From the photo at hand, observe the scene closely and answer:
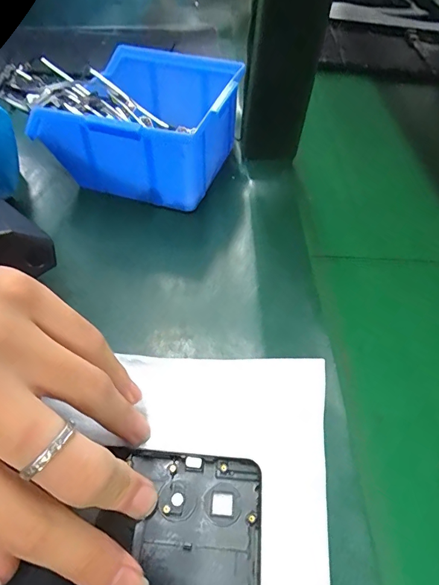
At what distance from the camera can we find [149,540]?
17.1cm

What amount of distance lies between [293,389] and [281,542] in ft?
0.219

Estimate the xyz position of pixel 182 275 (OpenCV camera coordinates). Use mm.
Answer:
(-26, -11, 282)

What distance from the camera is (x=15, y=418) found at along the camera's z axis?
131mm

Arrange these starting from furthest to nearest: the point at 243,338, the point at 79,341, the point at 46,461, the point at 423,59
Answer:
the point at 423,59, the point at 243,338, the point at 79,341, the point at 46,461

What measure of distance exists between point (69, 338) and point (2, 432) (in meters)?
0.042

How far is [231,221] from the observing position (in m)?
0.306

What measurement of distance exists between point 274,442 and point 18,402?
0.372 ft

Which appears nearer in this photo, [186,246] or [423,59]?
[186,246]

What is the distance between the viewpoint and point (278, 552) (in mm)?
164

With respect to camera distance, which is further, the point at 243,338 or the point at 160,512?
the point at 243,338

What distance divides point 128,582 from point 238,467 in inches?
2.47

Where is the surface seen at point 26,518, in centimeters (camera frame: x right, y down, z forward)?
(-6.3, 7.4, 13.3)

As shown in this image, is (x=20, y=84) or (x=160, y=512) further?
(x=20, y=84)

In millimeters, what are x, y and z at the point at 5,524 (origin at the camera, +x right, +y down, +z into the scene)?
(-69, 75, 132)

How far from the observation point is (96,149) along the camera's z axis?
28.7 centimetres

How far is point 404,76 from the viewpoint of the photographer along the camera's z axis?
21.00 inches

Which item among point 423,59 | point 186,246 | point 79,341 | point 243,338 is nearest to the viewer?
point 79,341

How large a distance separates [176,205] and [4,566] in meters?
0.233

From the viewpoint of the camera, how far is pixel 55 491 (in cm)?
13.5

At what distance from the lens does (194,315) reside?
10.82 inches

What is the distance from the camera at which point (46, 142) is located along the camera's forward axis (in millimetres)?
302

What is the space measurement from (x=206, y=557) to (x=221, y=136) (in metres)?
0.278
